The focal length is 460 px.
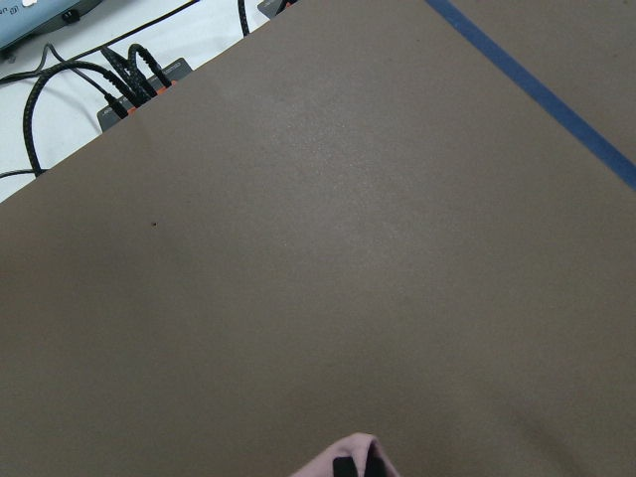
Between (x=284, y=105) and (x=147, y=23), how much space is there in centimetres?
26.3

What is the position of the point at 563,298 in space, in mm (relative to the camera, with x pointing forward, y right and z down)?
(213, 113, 29)

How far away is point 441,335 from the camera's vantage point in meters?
0.22

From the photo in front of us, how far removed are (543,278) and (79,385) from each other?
0.24 metres

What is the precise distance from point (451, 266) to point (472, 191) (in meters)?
0.04

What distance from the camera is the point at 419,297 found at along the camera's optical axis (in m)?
0.22

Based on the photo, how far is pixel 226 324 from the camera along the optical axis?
0.775ft

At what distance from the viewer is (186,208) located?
0.866 ft

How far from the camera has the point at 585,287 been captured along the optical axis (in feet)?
0.70

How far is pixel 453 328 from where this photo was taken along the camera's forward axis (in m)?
0.22

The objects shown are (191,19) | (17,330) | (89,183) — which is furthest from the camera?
(191,19)

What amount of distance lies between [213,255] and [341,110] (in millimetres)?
111

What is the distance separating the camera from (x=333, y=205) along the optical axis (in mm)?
249

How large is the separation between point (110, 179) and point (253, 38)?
0.419 feet

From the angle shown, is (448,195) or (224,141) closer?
(448,195)

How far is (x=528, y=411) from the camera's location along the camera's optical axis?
0.20m

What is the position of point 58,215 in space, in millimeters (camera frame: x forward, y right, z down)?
(277, -158, -13)

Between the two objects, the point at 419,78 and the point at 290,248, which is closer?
the point at 290,248

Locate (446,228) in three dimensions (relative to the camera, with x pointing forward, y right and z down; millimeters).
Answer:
(234, 65, -5)

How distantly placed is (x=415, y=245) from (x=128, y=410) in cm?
16.6

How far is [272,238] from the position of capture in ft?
0.81

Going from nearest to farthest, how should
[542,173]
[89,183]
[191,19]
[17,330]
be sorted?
[542,173] < [17,330] < [89,183] < [191,19]
